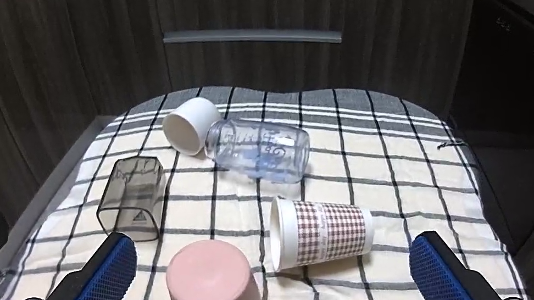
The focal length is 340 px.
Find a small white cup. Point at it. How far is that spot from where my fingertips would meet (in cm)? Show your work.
Where the fingertips would meet: at (276, 232), depth: about 12.9 cm
Small white cup: at (186, 125), depth: about 43.8 cm
Ahead = object depth - fingertip depth = 43.8 - 12.9 = 30.9 cm
Right of the fingertips: about -11.6 cm
Down from the fingertips: about -5.5 cm
Total distance = sqrt(ahead^2 + right^2 + down^2) = sqrt(30.9^2 + (-11.6)^2 + (-5.5)^2) = 33.5 cm
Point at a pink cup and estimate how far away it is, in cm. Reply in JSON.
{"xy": [211, 283], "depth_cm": 20.1}
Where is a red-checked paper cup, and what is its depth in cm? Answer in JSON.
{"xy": [309, 233], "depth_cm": 28.9}
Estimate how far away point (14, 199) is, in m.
0.825
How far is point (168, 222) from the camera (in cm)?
37.4
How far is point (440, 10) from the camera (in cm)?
88.3
